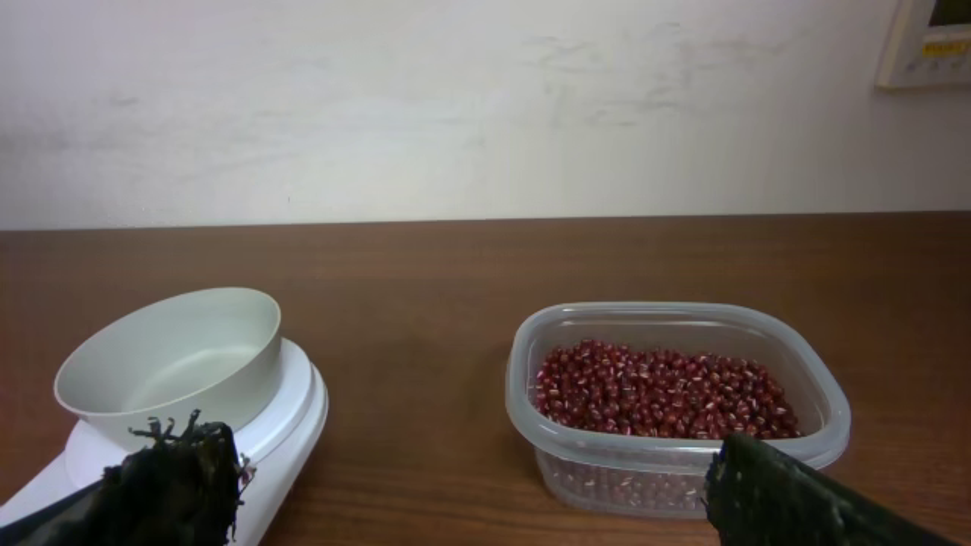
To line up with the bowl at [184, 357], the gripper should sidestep left.
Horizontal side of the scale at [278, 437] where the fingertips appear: right
